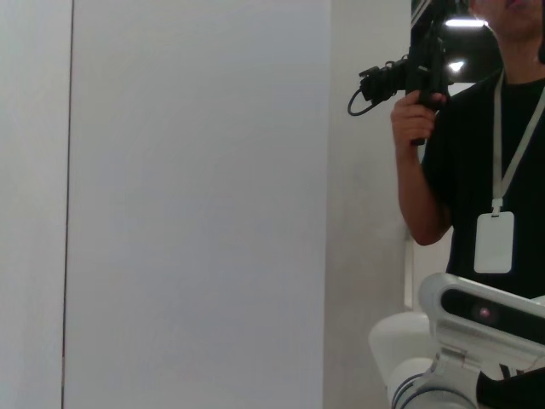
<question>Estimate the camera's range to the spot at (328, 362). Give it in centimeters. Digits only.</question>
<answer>167.5</answer>
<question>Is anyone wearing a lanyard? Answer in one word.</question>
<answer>Yes</answer>
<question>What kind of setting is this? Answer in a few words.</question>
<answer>Indoors, by plain pale panels</answer>
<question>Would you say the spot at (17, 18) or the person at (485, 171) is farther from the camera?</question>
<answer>person at (485, 171)</answer>
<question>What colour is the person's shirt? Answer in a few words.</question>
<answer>Black</answer>
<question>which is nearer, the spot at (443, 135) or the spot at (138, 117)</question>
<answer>spot at (138, 117)</answer>
